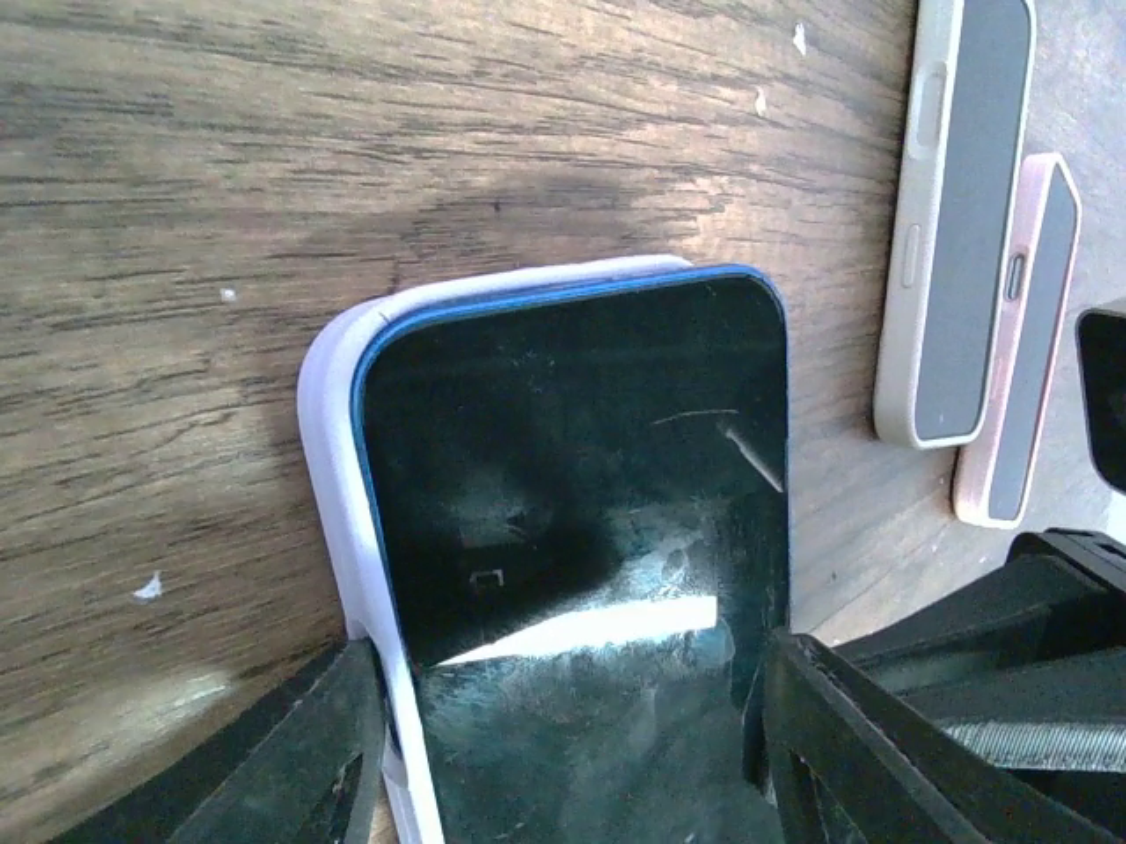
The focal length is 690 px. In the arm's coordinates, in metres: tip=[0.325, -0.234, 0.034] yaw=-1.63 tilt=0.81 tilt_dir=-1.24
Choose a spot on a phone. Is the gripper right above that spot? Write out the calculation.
Phone: pixel (581, 510)
Spot straight below the gripper: (549, 666)
Offset right in the picture ~ 0.005 m
Offset up in the picture ~ 0.022 m
Picture right, in the arm's axes = (cos(yaw), sin(yaw)) = (cos(-1.63), sin(-1.63)) = (-0.059, -0.998)
Picture up, in the arm's axes = (-sin(yaw), cos(yaw)) = (0.998, -0.059)
Move = offset right * picture right + offset up * picture up = 0.005 * (-0.059, -0.998) + 0.022 * (0.998, -0.059) = (0.022, -0.006) m
Target = tip + move = (0.325, -0.234) + (0.022, -0.006) = (0.347, -0.240) m
Distance to move = sqrt(0.022**2 + (-0.006)**2) = 0.023 m
Lined up (within 0.02 m)? 0.023 >= 0.02, so no
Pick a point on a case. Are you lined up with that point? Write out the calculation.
Case: pixel (340, 491)
Spot straight below the gripper: (549, 666)
Offset right in the picture ~ -0.027 m
Offset up in the picture ~ 0.029 m
Picture right, in the arm's axes = (cos(yaw), sin(yaw)) = (cos(-1.63), sin(-1.63)) = (-0.059, -0.998)
Picture up, in the arm's axes = (-sin(yaw), cos(yaw)) = (0.998, -0.059)
Move = offset right * picture right + offset up * picture up = -0.027 * (-0.059, -0.998) + 0.029 * (0.998, -0.059) = (0.031, 0.025) m
Target = tip + move = (0.325, -0.234) + (0.031, 0.025) = (0.356, -0.209) m
Distance to move = sqrt(0.031**2 + 0.025**2) = 0.040 m
Lined up (within 0.02 m)? 0.040 >= 0.02, so no
